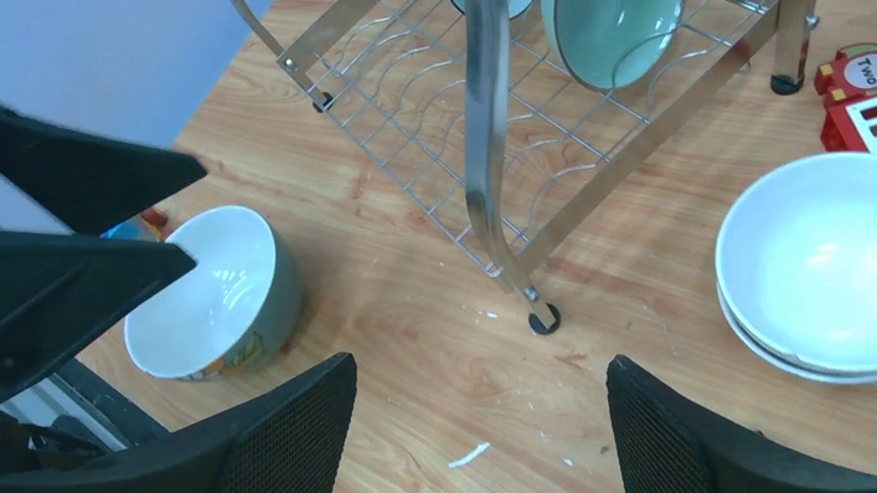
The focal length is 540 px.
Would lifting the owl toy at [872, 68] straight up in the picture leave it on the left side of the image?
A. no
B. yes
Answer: A
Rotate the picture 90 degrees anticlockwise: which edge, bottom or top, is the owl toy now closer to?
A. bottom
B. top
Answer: B
